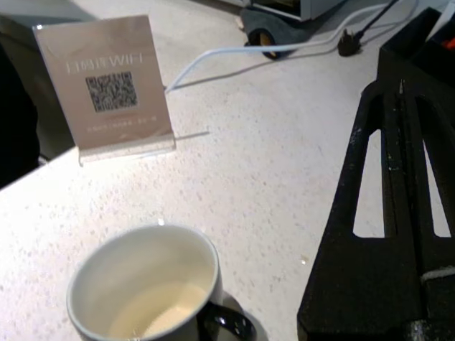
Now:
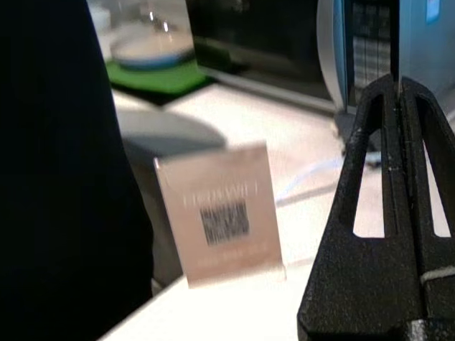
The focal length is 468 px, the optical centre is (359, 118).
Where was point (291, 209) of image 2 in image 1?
[187, 91]
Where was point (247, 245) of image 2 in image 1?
[135, 113]
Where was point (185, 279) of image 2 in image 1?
[75, 149]
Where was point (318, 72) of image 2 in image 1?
out of view
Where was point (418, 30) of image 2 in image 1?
out of view
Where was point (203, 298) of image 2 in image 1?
[93, 161]
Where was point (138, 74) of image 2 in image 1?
out of view
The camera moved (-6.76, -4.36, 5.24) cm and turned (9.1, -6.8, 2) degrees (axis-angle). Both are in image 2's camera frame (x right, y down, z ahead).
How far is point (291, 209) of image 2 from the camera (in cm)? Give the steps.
In image 1: (187, 91)
Lens distortion: small
Without the rotation = (187, 91) rotated by (-9.1, 6.8, -2) degrees = (248, 170)
Shift in x = 248 - 291 = -43 px
Pixels from centre = 248 - 359 = -111 px
Depth = (focal length * move right - pixels from centre * move ahead) / shift = (468 * (-6.76) - (-111) * 5.24) / (-43) = (-3163.68 - (-581.64)) / (-43) = -2582.04 / (-43) = 60.0 cm
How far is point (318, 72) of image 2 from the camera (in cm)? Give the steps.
In image 1: out of view, so can't triangulate
Depth ≈ 76.7 cm
